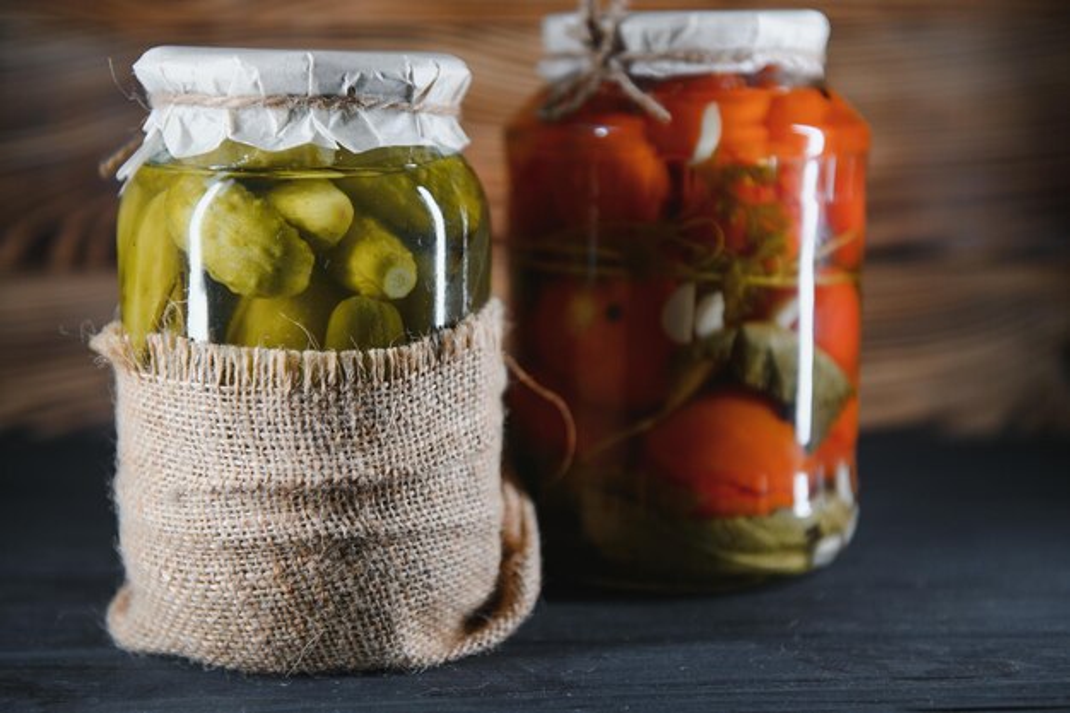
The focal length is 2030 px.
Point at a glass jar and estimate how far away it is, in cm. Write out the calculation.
Location: (693, 305)
Edges: (682, 587), (698, 12)
Size in the image = sqrt((698 - 682)^2 + (587 - 12)^2) = 575 px
Physical size: about 18.2 cm
Distance = focal length * physical size / size in the image = 2030 * 18.2 / 575 = 64.3 cm
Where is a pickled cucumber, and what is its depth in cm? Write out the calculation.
Location: (149, 274)
Edges: (137, 351), (159, 194)
Size in the image = sqrt((159 - 137)^2 + (351 - 194)^2) = 159 px
Physical size: about 4.5 cm
Distance = focal length * physical size / size in the image = 2030 * 4.5 / 159 = 57.5 cm
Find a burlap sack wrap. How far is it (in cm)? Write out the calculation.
Location: (318, 505)
Edges: (117, 491), (534, 515)
Size in the image = sqrt((534 - 117)^2 + (515 - 491)^2) = 418 px
Physical size: about 12.0 cm
Distance = focal length * physical size / size in the image = 2030 * 12.0 / 418 = 58.3 cm
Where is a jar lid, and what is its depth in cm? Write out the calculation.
Location: (296, 98)
Edges: (149, 101), (464, 94)
Size in the image = sqrt((464 - 149)^2 + (101 - 94)^2) = 315 px
Physical size: about 8.7 cm
Distance = focal length * physical size / size in the image = 2030 * 8.7 / 315 = 56.1 cm
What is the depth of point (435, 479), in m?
0.591
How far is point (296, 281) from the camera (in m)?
0.561
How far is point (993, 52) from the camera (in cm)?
83.6
